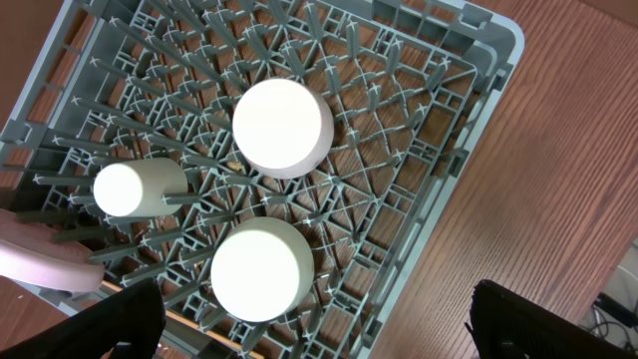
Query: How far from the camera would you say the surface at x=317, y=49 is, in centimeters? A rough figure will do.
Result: About 43 centimeters
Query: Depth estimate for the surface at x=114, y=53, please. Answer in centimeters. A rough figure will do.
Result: About 45 centimeters
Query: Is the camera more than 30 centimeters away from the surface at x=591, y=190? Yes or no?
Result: Yes
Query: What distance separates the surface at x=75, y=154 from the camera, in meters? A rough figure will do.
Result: About 0.46 meters
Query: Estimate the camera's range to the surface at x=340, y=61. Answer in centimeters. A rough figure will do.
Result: About 43 centimeters
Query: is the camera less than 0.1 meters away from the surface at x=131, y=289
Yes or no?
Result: Yes
